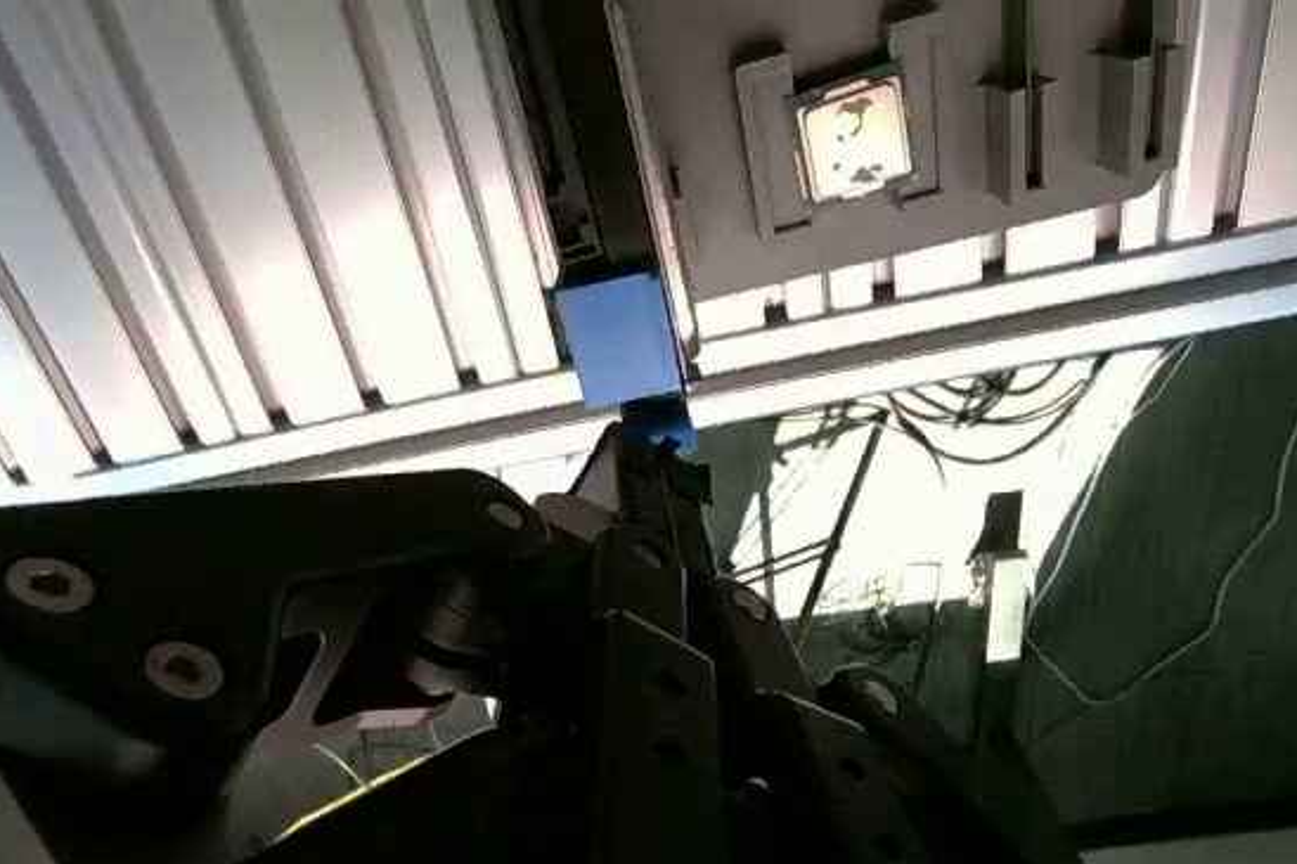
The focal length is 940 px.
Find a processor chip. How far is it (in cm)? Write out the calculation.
Position in the image: (850, 124)
Edges: (846, 83), (860, 196)
Apparent size = sqrt((860 - 846)^2 + (196 - 83)^2) = 114 px
Real size ≈ 3.4 cm
Depth = focal length * real size / apparent size = 940 * 3.4 / 114 = 28.0 cm
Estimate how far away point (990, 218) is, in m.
0.321
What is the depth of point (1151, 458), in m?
1.313
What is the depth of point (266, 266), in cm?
34.1
